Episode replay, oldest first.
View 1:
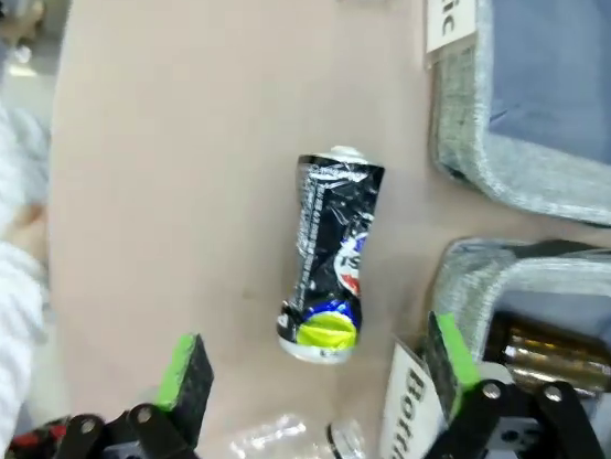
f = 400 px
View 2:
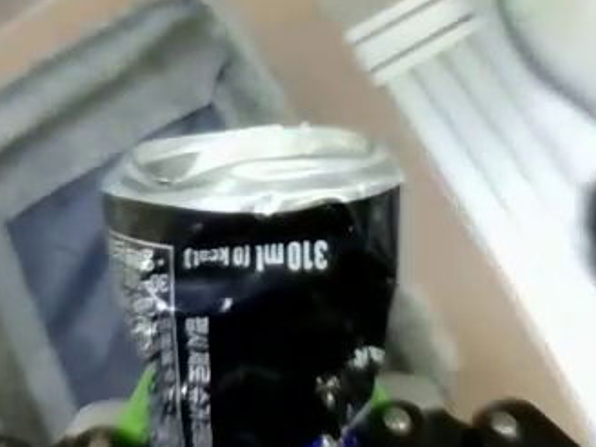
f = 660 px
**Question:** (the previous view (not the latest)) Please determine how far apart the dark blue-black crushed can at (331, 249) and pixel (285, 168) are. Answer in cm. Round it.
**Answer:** About 8 cm apart.

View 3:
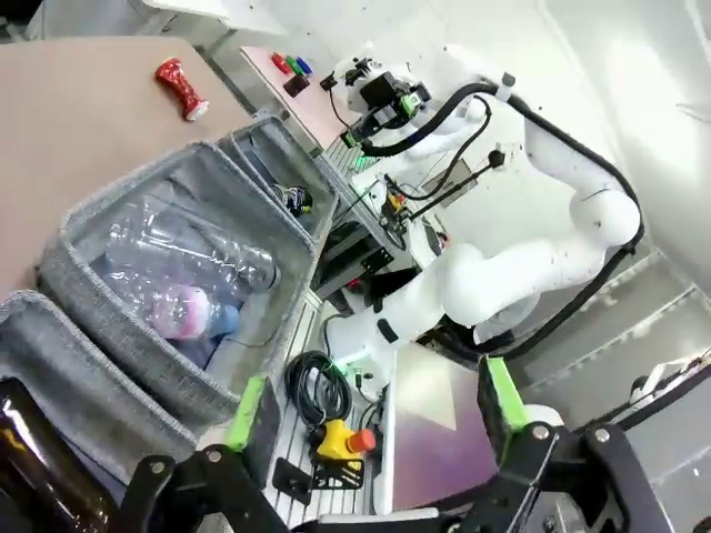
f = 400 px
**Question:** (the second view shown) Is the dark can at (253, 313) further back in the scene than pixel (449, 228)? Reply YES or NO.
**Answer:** NO

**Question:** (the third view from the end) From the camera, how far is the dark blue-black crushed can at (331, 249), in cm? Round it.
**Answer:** Around 24 cm.

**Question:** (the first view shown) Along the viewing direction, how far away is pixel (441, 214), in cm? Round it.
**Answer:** Approximately 28 cm.

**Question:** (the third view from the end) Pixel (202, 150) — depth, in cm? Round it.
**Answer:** The camera is 29 cm from pixel (202, 150).

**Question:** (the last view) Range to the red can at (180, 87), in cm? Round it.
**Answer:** Roughly 60 cm from the viewpoint.

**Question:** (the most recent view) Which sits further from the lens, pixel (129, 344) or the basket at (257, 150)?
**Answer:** My answer is the basket at (257, 150).

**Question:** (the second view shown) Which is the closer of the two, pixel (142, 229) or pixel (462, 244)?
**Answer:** The nearer one is pixel (142, 229).

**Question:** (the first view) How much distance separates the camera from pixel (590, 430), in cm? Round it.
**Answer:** It's about 7 cm away.

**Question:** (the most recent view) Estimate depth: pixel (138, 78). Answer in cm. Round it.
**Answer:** Pixel (138, 78) sits about 56 cm away.

